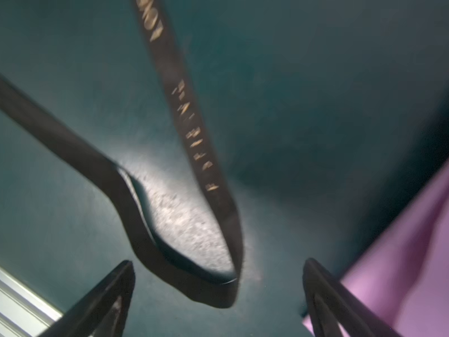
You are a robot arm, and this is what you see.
Operator: Which way should the lilac paper located at column 420, row 247 slide to get closer to the centre of the photo, right or left?
Robot: left
Operator: Would rotating the camera to the left push the lilac paper located at column 420, row 247 further from the centre of view?
Robot: yes
